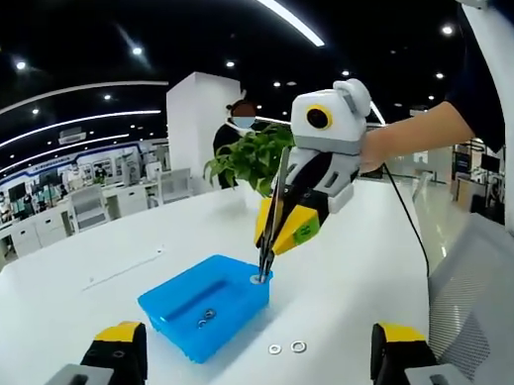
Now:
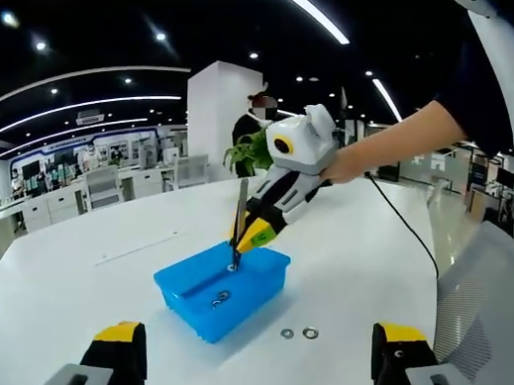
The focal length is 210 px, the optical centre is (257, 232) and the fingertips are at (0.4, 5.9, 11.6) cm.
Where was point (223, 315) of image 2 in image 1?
[209, 334]
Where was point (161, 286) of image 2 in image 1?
[146, 310]
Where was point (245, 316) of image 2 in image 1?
[231, 333]
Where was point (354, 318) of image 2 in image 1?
[343, 327]
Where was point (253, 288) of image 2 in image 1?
[238, 304]
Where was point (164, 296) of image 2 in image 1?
[150, 319]
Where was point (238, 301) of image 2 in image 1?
[224, 319]
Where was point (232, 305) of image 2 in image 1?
[218, 323]
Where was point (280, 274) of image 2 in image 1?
[265, 288]
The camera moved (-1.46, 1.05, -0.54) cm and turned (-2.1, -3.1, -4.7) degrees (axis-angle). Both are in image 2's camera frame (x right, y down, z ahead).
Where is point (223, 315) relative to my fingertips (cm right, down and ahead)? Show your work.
Match in image 1: (209, 334)
Lens distortion: too large to triangulate
Depth by eye: about 21.6 cm
Right of the camera: about -3.8 cm
Down from the camera: about 9.1 cm
Offset = (right, down, depth) - fingertips = (-3.8, 9.1, 21.6) - (0.4, 5.9, 11.6) = (-4.2, 3.2, 10.0) cm
Is that point where the fingertips would close? no
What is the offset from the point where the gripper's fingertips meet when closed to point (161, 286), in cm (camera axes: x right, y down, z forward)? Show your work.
Match in image 1: (146, 310)
Lens distortion: too large to triangulate
Depth by eye: about 23.8 cm
Right of the camera: about -12.1 cm
Down from the camera: about 6.8 cm
Offset = (right, down, depth) - fingertips = (-12.1, 6.8, 23.8) - (0.4, 5.9, 11.6) = (-12.5, 0.9, 12.2) cm
Is that point where the fingertips would close? no
